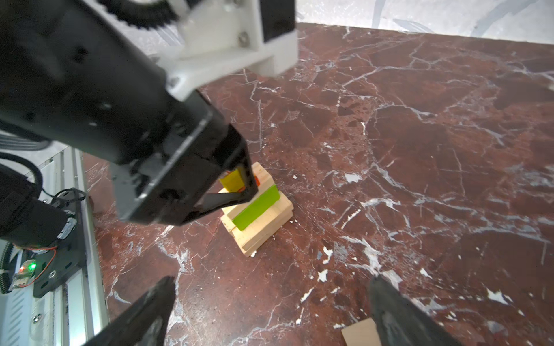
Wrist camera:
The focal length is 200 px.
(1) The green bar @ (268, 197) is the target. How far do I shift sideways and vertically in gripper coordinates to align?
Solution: 0.1 cm right; 3.6 cm down
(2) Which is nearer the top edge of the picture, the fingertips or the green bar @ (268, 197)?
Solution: the green bar @ (268, 197)
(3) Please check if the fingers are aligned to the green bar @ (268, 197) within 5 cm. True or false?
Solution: true
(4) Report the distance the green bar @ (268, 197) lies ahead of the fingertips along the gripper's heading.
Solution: 12.7 cm
